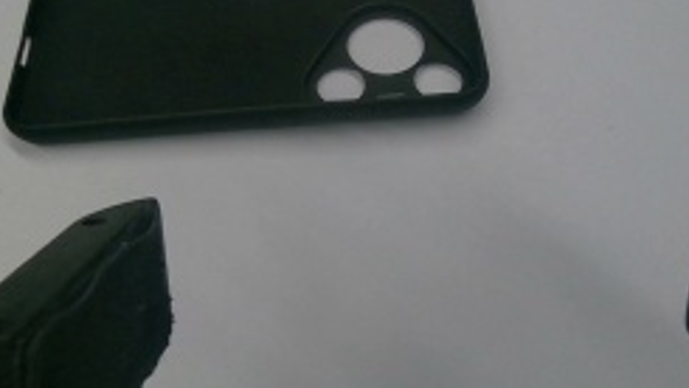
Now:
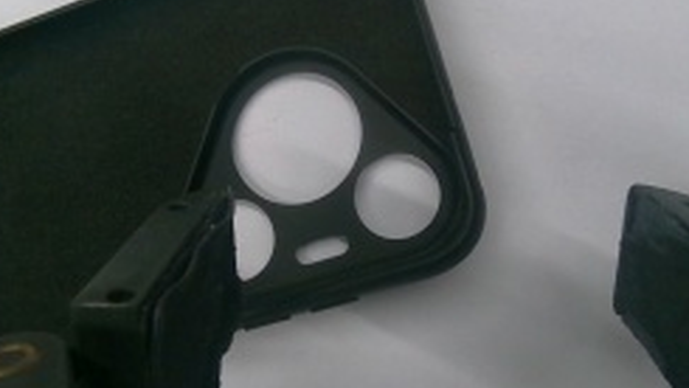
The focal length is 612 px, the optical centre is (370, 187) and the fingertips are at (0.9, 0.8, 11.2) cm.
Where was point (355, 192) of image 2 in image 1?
[414, 75]
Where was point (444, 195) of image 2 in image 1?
[465, 83]
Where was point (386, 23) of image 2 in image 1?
[447, 2]
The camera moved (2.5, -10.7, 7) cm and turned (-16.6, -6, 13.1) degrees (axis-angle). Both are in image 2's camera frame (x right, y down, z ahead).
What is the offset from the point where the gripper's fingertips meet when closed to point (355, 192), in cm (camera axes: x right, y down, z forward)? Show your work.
Same point in image 1: (414, 75)
Lens distortion: small
With the camera's turn undone = (414, 75) rotated by (16.6, 6, -13.1) degrees = (435, -142)
Parallax in y = -142 - 192 = -334 px
Pixels from centre = -142 - 187 = -329 px
Depth = (focal length × move down - pixels from centre × move ahead) / parallax = (612 × (-10.7) - (-329) × 7) / (-334) = (-6548.4 - (-2303)) / (-334) = -4245.4 / (-334) = 12.7 cm
Right of the camera = (x - centre x) × depth / focal length = (355 - 370) × 12.7 / 612 = -0.3 cm
Down from the camera = (y - centre y) × depth / focal length = (192 - 187) × 12.7 / 612 = 0.1 cm
Offset = (right, down, depth) - fingertips = (-0.3, 0.1, 12.7) - (0.9, 0.8, 11.2) = (-1.2, -0.7, 1.5) cm
Between the fingers? no
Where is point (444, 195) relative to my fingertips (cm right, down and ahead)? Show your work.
Same point in image 1: (465, 83)
Lens distortion: small
With the camera's turn undone = (465, 83) rotated by (16.6, 6, -13.1) degrees = (494, -148)
Parallax in y = -148 - 195 = -343 px
Pixels from centre = -148 - 187 = -335 px
Depth = (focal length × move down - pixels from centre × move ahead) / parallax = (612 × (-10.7) - (-335) × 7) / (-343) = (-6548.4 - (-2345)) / (-343) = -4203.4 / (-343) = 12.3 cm
Right of the camera = (x - centre x) × depth / focal length = (444 - 370) × 12.3 / 612 = 1.5 cm
Down from the camera = (y - centre y) × depth / focal length = (195 - 187) × 12.3 / 612 = 0.2 cm
Offset = (right, down, depth) - fingertips = (1.5, 0.2, 12.3) - (0.9, 0.8, 11.2) = (0.6, -0.6, 1.1) cm
Between the fingers? maybe
